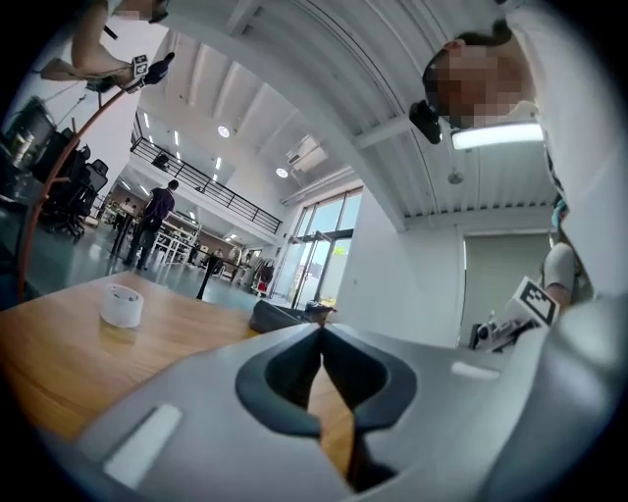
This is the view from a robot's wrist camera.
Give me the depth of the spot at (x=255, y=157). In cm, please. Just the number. 545.0
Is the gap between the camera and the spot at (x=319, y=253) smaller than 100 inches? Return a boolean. False
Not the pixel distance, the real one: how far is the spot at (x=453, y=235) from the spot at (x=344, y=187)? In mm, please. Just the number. 3647
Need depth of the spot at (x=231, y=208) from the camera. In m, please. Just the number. 5.379
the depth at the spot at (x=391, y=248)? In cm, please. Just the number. 279.1
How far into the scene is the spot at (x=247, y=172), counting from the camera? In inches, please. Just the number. 213.7
